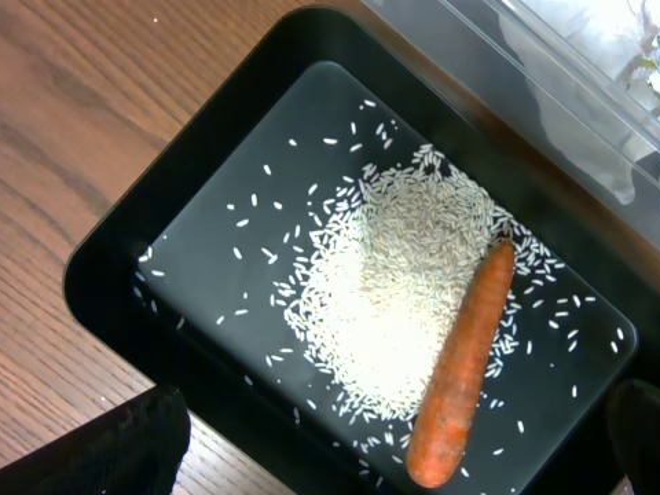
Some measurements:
**Question:** need to line up on the black tray at (316, 48), how much each way
Answer in centimeters. Positive means right and up.
**Answer:** (-4.1, 6.3)

**Question:** Find the distance between the black tray at (316, 48) and the camera. Answer in centimeters.
**Answer:** 23.5

**Question:** The carrot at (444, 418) - up or down from the tool axis in the wrist image?
**Answer:** down

**Question:** Side offset from my fingertips to the carrot? Answer in centimeters. Positive means right.
**Answer:** 2.5

**Question:** Is the carrot still farther away than 6 centimeters along the line the tool tip is pointing? (Y/N)
**Answer:** Y

